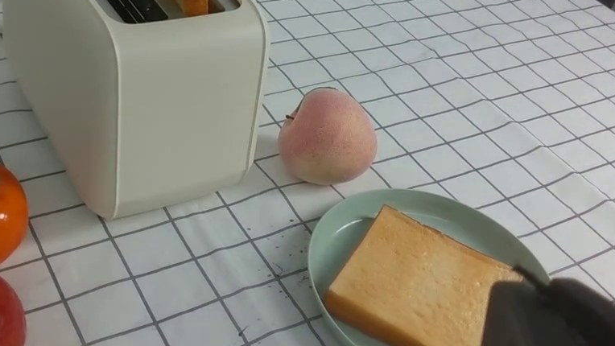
How far is the surface at (224, 302) from the surface at (604, 21)?
Answer: 72.6 centimetres
How far is the surface at (208, 333) from the surface at (58, 312)?
Answer: 9.8 centimetres
How far is the surface at (271, 125) from the surface at (181, 73)?
Answer: 21.3 centimetres
